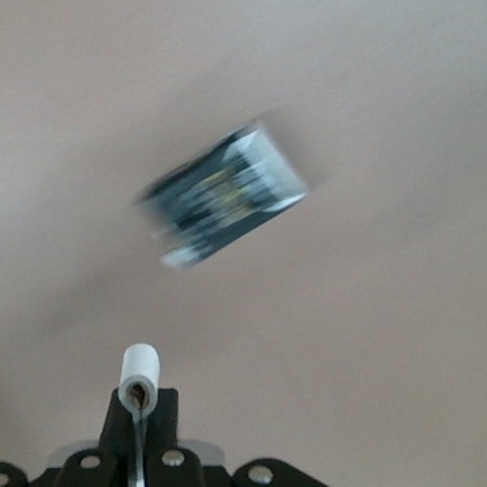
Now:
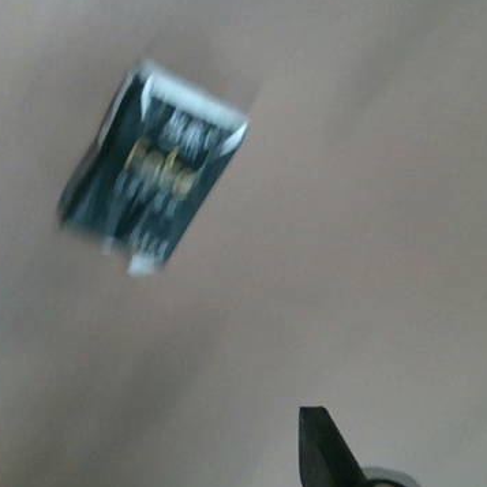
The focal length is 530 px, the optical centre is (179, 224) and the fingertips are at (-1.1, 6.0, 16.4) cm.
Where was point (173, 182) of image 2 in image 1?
[231, 210]
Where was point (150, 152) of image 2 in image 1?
[221, 183]
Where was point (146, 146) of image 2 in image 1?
[220, 179]
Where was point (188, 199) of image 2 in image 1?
[233, 228]
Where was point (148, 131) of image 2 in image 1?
[227, 169]
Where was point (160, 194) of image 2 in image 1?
[216, 214]
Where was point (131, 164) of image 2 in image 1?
[203, 186]
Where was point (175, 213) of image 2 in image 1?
[220, 232]
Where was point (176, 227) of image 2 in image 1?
[217, 242]
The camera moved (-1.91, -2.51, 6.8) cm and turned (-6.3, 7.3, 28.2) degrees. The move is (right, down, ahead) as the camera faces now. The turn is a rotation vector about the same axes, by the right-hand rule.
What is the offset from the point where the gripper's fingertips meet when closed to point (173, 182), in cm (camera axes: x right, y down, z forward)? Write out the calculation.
In image 1: (231, 210)
Lens distortion: small
Without the rotation = (231, 210) rotated by (6.3, -7.3, -28.2) degrees = (139, 147)
Parallax in y = 147 - 182 = -35 px
Pixels from centre = 147 - 224 = -77 px
Depth = (focal length * move down - pixels from centre * move ahead) / parallax = (530 * (-2.51) - (-77) * 6.8) / (-35) = (-1330.3 - (-523.6)) / (-35) = -806.7 / (-35) = 23.0 cm
Right of the camera = (x - centre x) * depth / focal length = (173 - 179) * 23.0 / 530 = -0.3 cm
Down from the camera = (y - centre y) * depth / focal length = (182 - 224) * 23.0 / 530 = -1.8 cm
From the fingertips = (right, down, depth) - fingertips = (-0.3, -1.8, 23.0) - (-1.1, 6.0, 16.4) = (0.8, -7.8, 6.6) cm
Would the fingertips close on that exact spot? no
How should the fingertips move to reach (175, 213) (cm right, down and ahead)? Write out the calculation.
In image 1: (220, 232)
Lens distortion: small
Without the rotation = (220, 232) rotated by (6.3, -7.3, -28.2) degrees = (140, 172)
Parallax in y = 172 - 213 = -41 px
Pixels from centre = 172 - 224 = -52 px
Depth = (focal length * move down - pixels from centre * move ahead) / parallax = (530 * (-2.51) - (-52) * 6.8) / (-41) = (-1330.3 - (-353.6)) / (-41) = -976.7 / (-41) = 23.8 cm
Right of the camera = (x - centre x) * depth / focal length = (175 - 179) * 23.8 / 530 = -0.2 cm
Down from the camera = (y - centre y) * depth / focal length = (213 - 224) * 23.8 / 530 = -0.5 cm
From the fingertips = (right, down, depth) - fingertips = (-0.2, -0.5, 23.8) - (-1.1, 6.0, 16.4) = (0.9, -6.5, 7.4) cm
Would the fingertips close on that exact spot? no
